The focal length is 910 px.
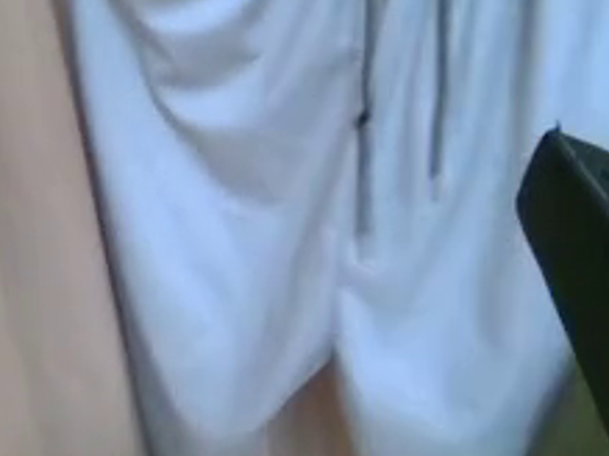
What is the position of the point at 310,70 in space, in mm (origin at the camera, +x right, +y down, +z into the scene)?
(0, -110, 648)

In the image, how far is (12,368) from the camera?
3.008ft

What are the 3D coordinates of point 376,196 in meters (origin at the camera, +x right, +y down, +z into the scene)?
(0.045, -0.023, 0.658)

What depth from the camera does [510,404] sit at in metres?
0.69

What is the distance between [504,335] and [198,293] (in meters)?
0.27

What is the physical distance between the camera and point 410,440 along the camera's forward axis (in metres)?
0.79

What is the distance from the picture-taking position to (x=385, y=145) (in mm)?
633

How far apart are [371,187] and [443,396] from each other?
18.8cm

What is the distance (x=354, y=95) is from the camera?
0.63 metres

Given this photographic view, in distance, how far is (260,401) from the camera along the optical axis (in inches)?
33.16

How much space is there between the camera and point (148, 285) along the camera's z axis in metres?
0.81

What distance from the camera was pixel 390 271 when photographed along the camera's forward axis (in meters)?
0.69

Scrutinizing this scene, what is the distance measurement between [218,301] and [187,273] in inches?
1.46

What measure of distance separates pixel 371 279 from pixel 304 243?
0.06 meters

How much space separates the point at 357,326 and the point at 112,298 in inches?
9.29

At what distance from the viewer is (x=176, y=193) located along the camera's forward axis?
759mm

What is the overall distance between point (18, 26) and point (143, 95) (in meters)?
0.11

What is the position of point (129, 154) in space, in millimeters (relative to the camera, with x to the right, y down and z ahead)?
(-146, -61, 740)
